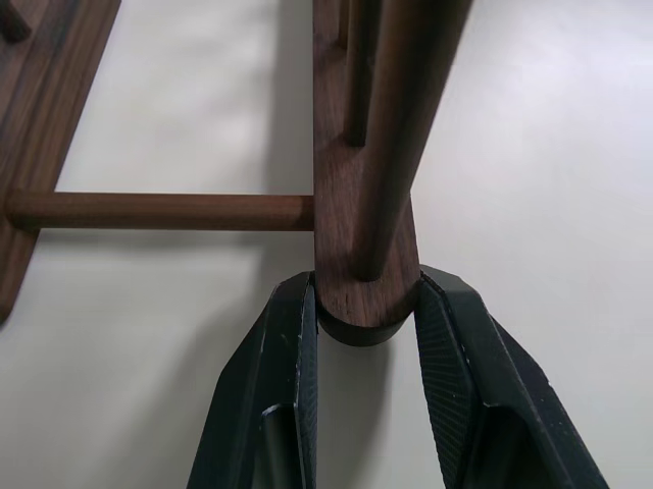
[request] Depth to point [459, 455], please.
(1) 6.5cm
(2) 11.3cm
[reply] 1
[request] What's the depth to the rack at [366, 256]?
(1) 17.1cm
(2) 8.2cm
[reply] 2
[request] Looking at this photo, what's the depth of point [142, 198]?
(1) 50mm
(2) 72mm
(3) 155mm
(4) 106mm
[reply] 4
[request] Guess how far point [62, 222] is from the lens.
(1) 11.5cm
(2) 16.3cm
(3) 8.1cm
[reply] 1
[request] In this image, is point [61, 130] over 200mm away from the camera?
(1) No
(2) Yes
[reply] 1
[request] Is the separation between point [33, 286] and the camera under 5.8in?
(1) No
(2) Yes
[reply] 2
